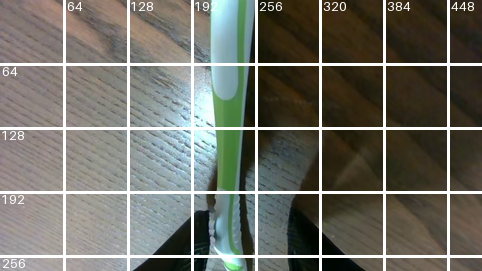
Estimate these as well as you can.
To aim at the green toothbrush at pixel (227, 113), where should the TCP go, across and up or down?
Left 0.4 cm and up 4.5 cm.
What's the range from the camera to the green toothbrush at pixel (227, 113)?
7.6 cm.
